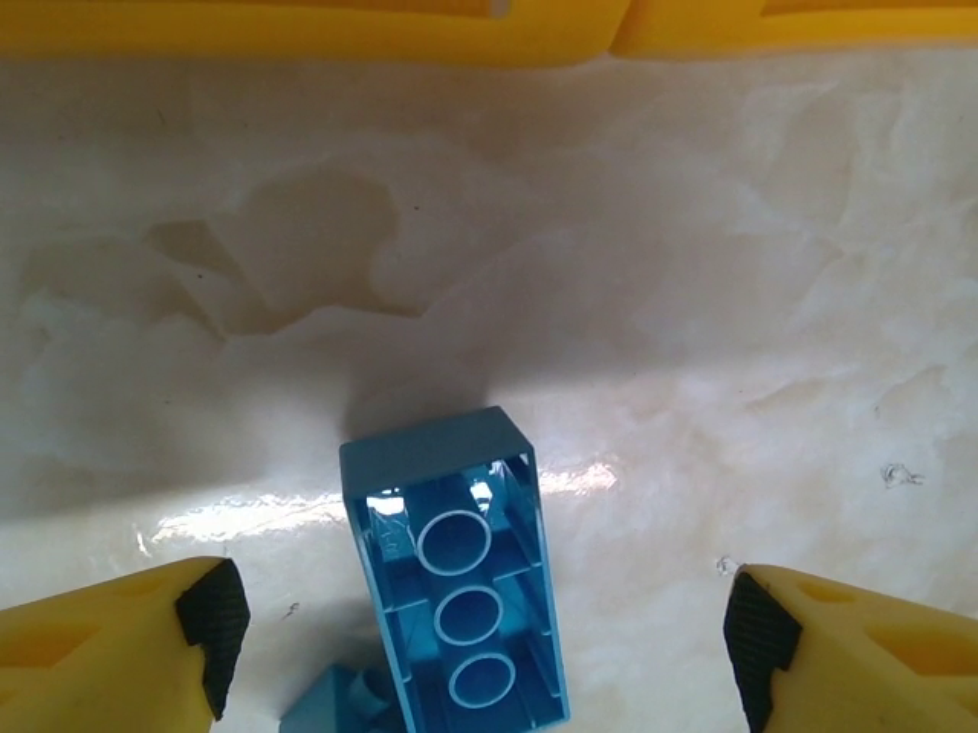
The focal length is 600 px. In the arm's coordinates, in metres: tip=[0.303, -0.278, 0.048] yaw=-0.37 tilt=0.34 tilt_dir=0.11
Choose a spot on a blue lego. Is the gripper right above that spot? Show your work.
Blue lego: pixel (457, 610)
Going straight down, the gripper lands at: (464, 550)
Error right in the picture ≈ -0.001 m
Error up in the picture ≈ -0.013 m
Picture right, in the arm's axes = (cos(yaw), sin(yaw)) = (cos(-0.37), sin(-0.37)) = (0.932, -0.362)
Picture up, in the arm's axes = (-sin(yaw), cos(yaw)) = (0.362, 0.932)
Move = error right * picture right + error up * picture up = -0.001 * (0.932, -0.362) + (-0.013) * (0.362, 0.932) = (-0.006, -0.012) m
New position = tip + move = (0.303, -0.278) + (-0.006, -0.012) = (0.297, -0.290) m
Length of the move = sqrt((-0.006)^2 + (-0.012)^2) = 0.013 m
Lined up (within 0.02 m)? 0.013 < 0.02, so yes
